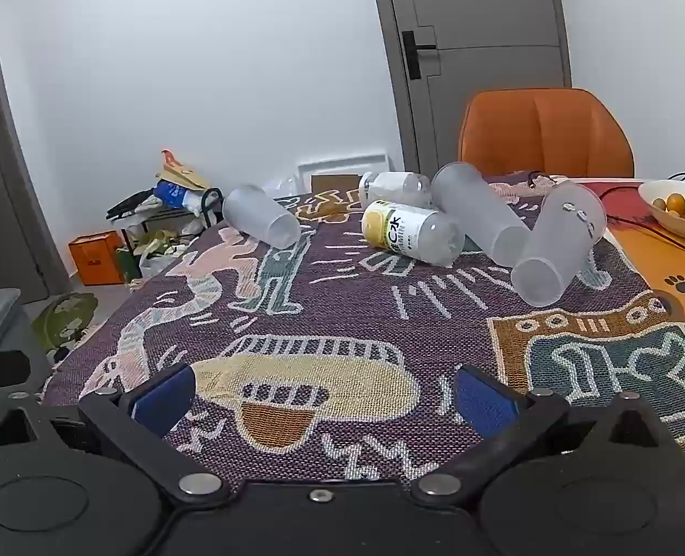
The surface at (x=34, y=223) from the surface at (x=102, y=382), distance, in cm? 268.6 cm
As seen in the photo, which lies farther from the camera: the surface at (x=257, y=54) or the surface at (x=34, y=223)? The surface at (x=34, y=223)
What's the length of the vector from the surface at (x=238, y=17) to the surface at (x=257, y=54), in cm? 22.4 cm
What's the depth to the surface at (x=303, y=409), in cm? 31.3 cm
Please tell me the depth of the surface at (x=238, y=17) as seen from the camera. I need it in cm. 165.8 cm
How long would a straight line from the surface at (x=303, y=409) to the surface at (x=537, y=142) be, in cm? 91.7 cm
